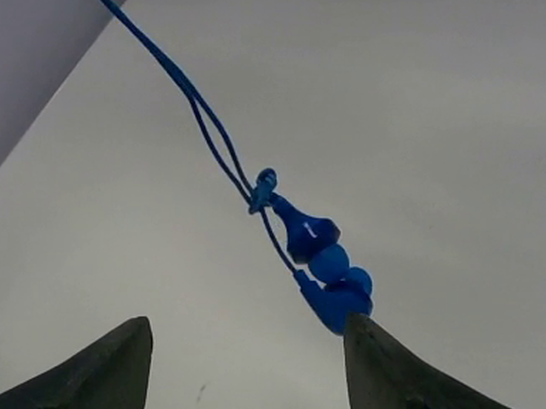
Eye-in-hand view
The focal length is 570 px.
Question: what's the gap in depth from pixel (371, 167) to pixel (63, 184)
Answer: 17.6cm

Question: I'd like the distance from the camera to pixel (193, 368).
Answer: 38.1cm

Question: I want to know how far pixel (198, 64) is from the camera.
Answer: 56.9cm

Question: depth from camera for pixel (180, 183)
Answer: 49.0cm

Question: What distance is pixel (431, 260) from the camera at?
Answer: 34.0cm

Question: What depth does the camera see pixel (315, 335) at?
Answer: 35.0cm

